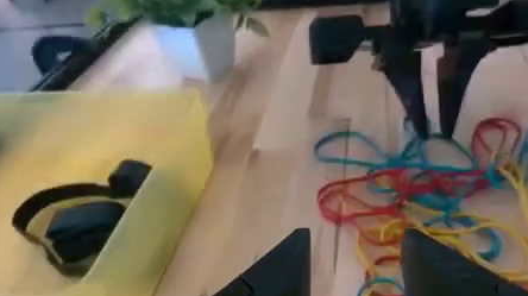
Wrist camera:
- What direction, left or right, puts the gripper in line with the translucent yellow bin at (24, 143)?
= left
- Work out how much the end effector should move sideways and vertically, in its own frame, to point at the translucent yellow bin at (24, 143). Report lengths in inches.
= left by 11.9 and down by 1.6
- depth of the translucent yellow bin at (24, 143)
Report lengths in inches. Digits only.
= 14.7
